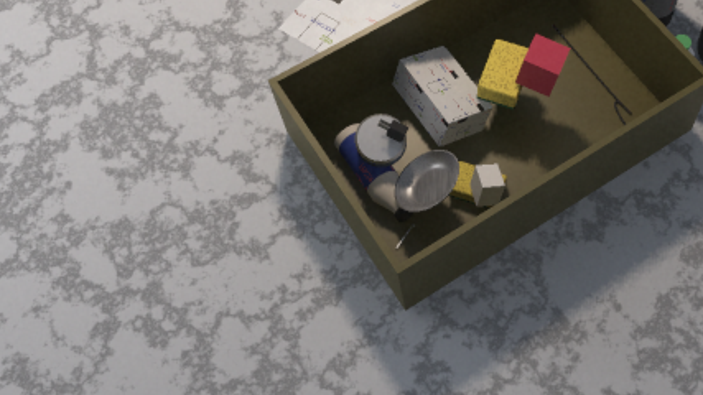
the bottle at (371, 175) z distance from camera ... 1.5 metres.
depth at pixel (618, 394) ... 1.4 metres.
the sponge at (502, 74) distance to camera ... 1.5 metres.
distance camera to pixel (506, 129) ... 1.6 metres.
